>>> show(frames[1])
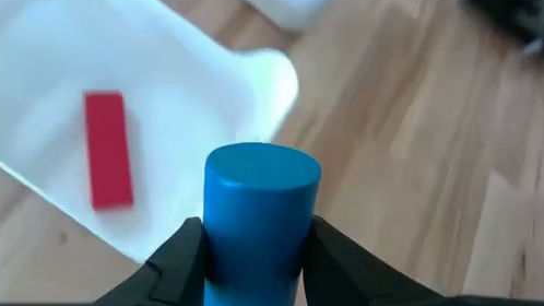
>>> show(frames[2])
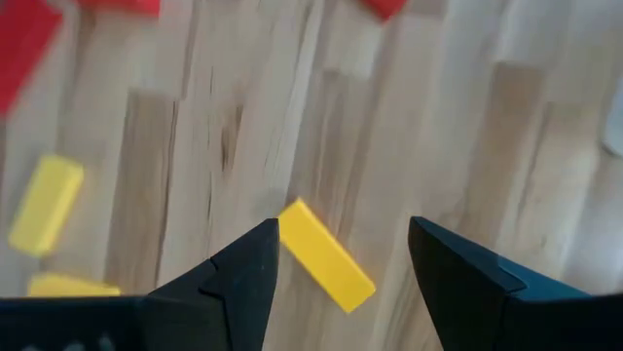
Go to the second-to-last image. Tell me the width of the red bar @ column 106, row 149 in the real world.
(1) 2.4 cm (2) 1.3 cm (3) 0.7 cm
(1) 2.4 cm

